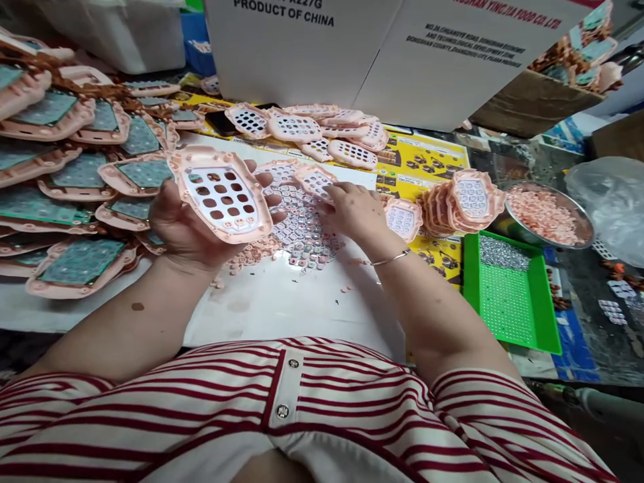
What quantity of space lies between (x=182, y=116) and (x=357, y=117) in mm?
320

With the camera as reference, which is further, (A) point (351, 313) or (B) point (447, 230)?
(B) point (447, 230)

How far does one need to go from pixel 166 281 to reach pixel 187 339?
0.119 meters

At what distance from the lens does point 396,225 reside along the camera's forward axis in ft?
1.257

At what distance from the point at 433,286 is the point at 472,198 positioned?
22.8 cm

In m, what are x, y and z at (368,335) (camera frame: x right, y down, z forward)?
(0.067, 0.181, 0.319)

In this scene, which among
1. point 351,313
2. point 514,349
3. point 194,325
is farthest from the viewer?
point 514,349

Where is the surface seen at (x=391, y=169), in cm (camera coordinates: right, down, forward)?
(15.3, -21.0, 48.7)

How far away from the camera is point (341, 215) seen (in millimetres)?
299

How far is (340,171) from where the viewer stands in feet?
1.462

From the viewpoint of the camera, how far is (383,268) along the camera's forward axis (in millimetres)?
279

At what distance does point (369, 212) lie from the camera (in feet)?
0.974

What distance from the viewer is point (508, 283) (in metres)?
0.429

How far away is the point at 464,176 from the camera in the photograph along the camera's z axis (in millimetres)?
367

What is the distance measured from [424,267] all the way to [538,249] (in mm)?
353

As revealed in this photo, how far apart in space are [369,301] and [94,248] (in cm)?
36.7

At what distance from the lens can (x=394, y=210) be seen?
1.317ft

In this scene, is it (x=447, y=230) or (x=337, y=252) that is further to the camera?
(x=447, y=230)

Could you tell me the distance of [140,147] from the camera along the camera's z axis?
267 millimetres

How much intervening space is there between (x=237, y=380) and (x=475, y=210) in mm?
428

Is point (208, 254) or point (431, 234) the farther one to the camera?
point (431, 234)

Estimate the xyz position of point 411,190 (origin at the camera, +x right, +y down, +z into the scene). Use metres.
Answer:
(0.192, -0.146, 0.479)

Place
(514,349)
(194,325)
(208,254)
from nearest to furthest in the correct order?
(208,254) → (194,325) → (514,349)
